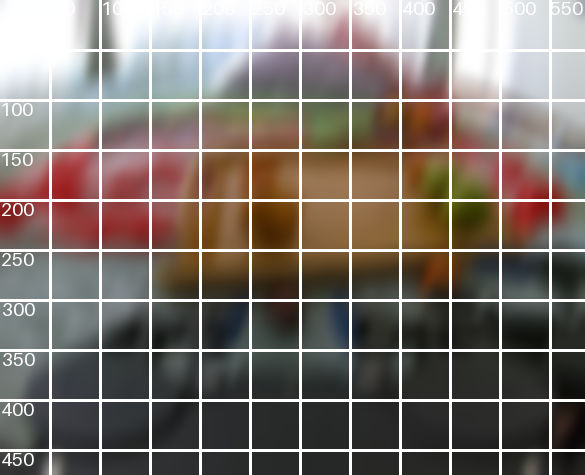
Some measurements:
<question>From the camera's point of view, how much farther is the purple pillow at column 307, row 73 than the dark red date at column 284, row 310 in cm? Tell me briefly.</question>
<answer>That's about 71.5 centimeters.</answer>
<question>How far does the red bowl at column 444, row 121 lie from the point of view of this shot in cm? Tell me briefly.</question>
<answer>Around 56.3 centimeters.</answer>
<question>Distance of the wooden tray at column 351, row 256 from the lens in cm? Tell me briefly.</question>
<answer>Depth: 19.3 centimeters.</answer>
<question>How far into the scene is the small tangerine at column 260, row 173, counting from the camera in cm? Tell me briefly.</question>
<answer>Close to 28.0 centimeters.</answer>
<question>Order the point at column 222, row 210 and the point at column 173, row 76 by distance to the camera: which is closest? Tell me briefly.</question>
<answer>The closer one is the point at column 222, row 210.</answer>
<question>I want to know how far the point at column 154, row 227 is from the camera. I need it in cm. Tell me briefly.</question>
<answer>Its depth is about 23.1 centimeters.</answer>
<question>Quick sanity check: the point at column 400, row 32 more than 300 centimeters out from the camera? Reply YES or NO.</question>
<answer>NO</answer>
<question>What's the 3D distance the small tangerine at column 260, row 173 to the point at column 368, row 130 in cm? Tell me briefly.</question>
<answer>About 34.9 centimeters apart.</answer>
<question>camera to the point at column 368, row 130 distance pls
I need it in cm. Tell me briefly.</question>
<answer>It's 52.9 centimeters away.</answer>
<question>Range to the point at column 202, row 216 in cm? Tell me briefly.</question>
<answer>23.2 centimeters.</answer>
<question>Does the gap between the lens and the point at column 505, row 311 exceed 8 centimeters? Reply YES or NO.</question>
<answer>YES</answer>
